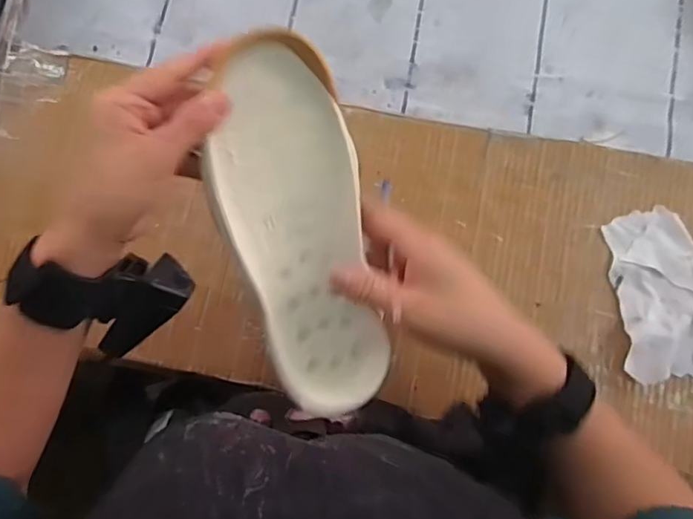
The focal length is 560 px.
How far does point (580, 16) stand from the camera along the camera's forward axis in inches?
22.07

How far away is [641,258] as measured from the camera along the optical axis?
49.2cm

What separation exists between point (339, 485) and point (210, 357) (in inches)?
10.05

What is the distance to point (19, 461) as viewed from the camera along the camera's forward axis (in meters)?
0.341

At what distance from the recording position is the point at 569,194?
50.1 centimetres

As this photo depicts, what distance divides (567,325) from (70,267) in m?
0.387

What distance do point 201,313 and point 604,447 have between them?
0.311 meters

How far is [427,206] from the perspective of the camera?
1.637ft

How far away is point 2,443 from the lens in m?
0.319

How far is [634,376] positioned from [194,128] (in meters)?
0.391

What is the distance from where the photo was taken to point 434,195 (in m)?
0.500

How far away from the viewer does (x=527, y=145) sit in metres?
0.503

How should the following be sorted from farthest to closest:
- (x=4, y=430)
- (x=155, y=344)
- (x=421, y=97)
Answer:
(x=421, y=97) → (x=155, y=344) → (x=4, y=430)

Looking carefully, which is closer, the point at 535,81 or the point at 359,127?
the point at 359,127

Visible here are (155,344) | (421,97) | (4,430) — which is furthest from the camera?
(421,97)

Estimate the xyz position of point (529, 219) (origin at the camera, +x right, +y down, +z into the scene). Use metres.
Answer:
(0.156, -0.036, 0.498)

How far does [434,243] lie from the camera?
32.5 centimetres

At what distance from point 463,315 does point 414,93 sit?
11.60 inches

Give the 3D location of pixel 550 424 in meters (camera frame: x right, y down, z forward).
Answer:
(0.114, 0.092, 0.335)

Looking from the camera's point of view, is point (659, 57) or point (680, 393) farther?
point (659, 57)

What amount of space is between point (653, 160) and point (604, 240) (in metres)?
0.086

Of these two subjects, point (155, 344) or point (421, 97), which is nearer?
point (155, 344)

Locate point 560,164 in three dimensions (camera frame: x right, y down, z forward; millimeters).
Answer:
(185, -85, 503)
